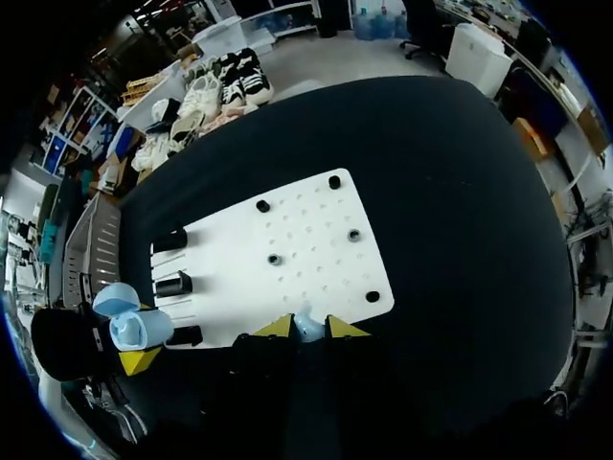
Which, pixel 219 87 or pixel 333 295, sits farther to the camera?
pixel 219 87

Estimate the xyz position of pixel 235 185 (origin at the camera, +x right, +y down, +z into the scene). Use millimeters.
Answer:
(-97, -71, 240)

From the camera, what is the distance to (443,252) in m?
0.181

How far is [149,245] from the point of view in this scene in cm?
24.9

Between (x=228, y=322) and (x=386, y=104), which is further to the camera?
(x=386, y=104)

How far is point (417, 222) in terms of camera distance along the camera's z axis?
193 millimetres

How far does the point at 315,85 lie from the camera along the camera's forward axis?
122.1 centimetres

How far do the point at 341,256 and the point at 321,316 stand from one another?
0.061 m

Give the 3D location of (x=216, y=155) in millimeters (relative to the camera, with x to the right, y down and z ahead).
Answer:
(-141, -127, 261)

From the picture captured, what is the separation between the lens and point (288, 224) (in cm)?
20.7

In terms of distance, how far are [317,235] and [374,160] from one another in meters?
0.114

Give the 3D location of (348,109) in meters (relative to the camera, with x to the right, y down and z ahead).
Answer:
(0.053, -0.187, 0.242)

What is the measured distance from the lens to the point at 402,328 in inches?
6.80

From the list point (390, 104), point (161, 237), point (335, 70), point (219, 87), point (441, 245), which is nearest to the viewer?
point (441, 245)

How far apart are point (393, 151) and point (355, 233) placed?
12.0cm

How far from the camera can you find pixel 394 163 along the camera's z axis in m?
0.212

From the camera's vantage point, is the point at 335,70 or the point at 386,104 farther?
the point at 335,70

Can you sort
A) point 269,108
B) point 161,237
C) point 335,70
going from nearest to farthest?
point 161,237
point 269,108
point 335,70

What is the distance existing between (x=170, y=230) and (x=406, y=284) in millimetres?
315

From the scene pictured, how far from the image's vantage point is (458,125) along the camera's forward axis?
0.690 feet

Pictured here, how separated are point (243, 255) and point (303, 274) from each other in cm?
6.8

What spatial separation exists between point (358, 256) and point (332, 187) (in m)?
0.076

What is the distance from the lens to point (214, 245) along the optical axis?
217mm
